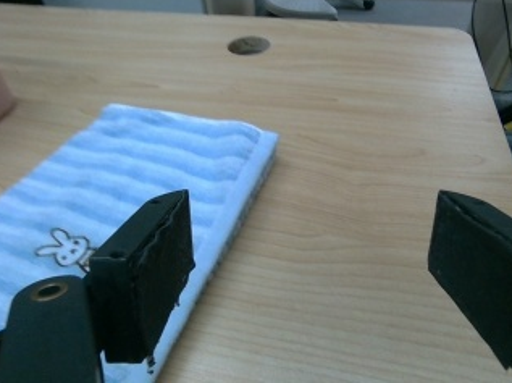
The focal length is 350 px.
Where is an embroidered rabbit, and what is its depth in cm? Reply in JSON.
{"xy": [73, 251], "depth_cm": 19.5}
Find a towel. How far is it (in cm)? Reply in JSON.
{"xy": [146, 152], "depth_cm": 25.1}
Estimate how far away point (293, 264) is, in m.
0.200
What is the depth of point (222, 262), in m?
0.203
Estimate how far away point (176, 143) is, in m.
0.256
